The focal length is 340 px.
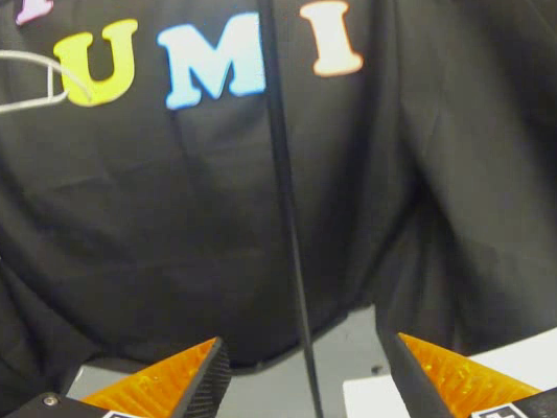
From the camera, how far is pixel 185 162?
1.037 metres

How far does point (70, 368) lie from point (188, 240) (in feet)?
2.979

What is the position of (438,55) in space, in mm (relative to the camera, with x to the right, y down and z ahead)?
(467, -512, 807)

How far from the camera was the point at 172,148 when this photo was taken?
3.368 ft

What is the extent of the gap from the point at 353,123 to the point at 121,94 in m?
0.794

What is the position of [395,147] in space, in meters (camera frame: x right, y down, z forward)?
(0.394, -0.233, 1.059)

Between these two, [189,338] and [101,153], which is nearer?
[101,153]

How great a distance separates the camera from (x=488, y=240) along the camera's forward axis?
2.172 feet

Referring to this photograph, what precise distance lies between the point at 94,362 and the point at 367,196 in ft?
4.697

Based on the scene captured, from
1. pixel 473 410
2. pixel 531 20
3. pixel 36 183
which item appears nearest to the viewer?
pixel 473 410

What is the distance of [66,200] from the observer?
100.9cm

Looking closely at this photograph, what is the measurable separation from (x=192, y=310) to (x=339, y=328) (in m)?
0.612

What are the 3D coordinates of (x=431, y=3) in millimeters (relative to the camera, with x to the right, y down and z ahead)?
(470, -733, 784)

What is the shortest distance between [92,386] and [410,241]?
1.500m

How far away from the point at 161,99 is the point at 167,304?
813mm

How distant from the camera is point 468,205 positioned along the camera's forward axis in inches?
28.90

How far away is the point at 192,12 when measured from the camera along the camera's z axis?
91.1 centimetres

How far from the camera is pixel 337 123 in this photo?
40.82 inches

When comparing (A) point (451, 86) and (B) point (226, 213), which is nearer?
(A) point (451, 86)

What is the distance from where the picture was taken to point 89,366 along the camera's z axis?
117.2 centimetres

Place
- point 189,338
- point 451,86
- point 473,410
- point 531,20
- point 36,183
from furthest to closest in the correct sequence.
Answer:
1. point 189,338
2. point 36,183
3. point 451,86
4. point 531,20
5. point 473,410

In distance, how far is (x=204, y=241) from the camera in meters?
1.098

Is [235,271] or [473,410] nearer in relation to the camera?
[473,410]
